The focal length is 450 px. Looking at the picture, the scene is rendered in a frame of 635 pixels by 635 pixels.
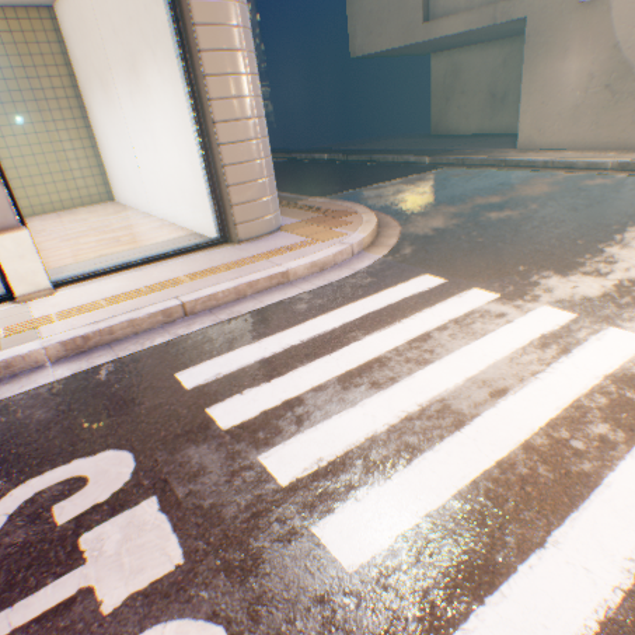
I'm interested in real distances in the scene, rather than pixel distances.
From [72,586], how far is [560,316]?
13.7ft

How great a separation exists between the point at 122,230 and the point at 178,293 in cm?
471

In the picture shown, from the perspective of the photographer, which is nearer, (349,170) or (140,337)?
(140,337)

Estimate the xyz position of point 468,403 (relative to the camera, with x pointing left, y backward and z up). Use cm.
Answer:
(-107, -310, -61)

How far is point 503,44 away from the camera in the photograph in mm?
17260

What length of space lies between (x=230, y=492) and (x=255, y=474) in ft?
0.61

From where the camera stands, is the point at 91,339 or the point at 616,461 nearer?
the point at 616,461

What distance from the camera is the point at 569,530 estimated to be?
6.87ft

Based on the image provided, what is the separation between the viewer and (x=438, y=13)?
14.5 m

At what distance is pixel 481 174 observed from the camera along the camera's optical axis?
11570 millimetres

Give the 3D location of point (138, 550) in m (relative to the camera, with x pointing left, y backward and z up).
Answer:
(0.94, -2.34, -1.23)

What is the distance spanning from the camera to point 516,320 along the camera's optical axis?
13.6 ft

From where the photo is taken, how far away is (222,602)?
2.01m

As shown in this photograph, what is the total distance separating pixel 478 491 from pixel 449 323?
6.91ft

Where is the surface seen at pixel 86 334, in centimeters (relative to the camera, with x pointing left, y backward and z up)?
(229, -457, -18)

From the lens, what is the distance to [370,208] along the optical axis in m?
9.40

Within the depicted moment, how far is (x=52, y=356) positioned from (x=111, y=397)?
111 centimetres

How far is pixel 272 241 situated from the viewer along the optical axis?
6969mm

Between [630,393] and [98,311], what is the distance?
5.05 metres

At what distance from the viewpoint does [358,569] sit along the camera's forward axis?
6.77 ft

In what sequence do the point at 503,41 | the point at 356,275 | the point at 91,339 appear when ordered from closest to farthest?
the point at 91,339
the point at 356,275
the point at 503,41

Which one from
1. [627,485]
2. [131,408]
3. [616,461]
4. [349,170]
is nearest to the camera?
[627,485]

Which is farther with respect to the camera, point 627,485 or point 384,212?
point 384,212
